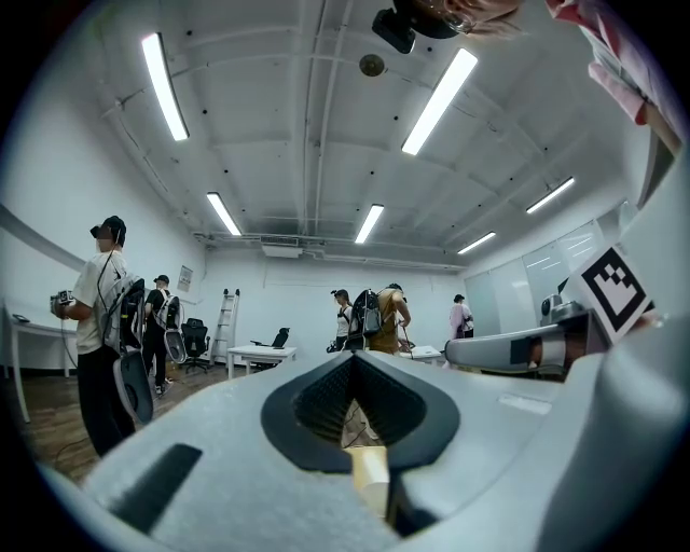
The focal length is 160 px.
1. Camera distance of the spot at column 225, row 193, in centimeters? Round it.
241
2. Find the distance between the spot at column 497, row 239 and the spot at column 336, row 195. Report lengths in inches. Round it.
185
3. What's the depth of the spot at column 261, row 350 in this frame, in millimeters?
1821
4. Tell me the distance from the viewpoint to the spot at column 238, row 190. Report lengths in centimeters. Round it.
244
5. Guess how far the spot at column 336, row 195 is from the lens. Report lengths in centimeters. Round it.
307
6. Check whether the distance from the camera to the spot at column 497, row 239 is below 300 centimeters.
No.
